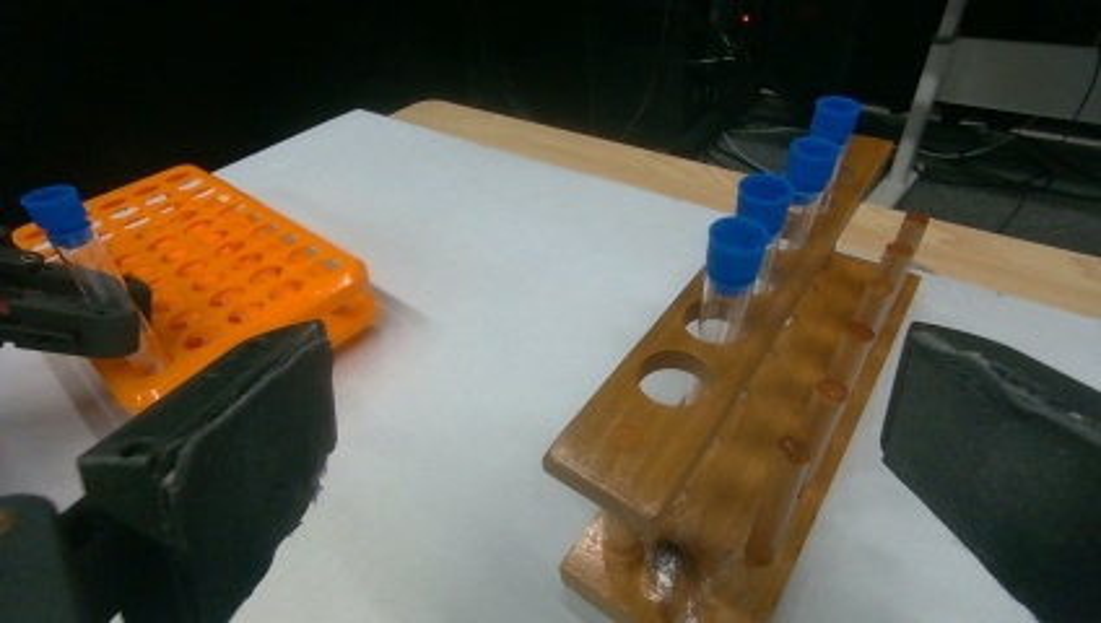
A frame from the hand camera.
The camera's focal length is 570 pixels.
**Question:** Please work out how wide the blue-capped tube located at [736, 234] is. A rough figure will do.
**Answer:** 13 millimetres

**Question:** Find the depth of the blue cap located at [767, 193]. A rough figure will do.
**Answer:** 179 millimetres

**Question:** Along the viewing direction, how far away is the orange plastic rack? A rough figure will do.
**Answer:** 302 millimetres

